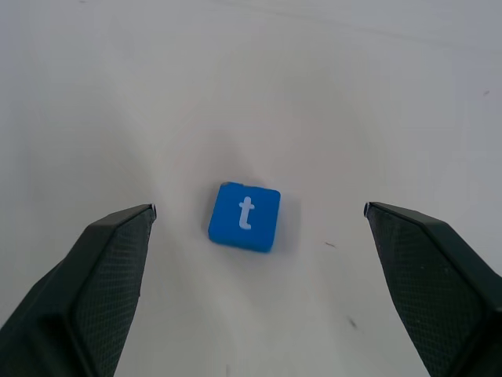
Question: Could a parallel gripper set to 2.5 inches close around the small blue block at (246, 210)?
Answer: yes

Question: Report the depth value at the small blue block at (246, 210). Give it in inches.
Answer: 6.2 inches

